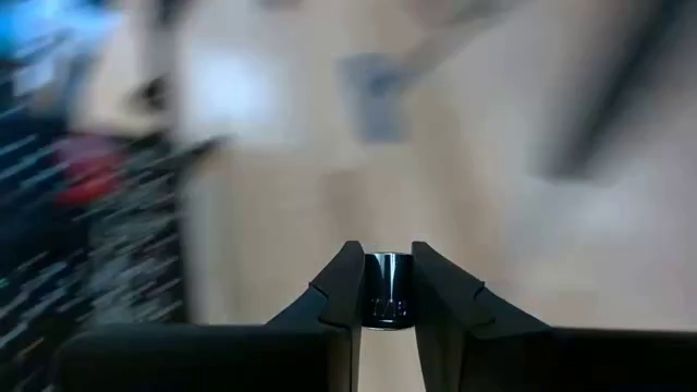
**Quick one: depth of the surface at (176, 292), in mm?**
401 millimetres

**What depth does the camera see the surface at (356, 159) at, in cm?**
27.9 centimetres

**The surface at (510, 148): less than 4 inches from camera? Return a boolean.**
false

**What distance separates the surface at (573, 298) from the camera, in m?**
0.176 metres

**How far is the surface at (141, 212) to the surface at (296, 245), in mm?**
196 millimetres

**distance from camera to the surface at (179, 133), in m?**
0.519 metres

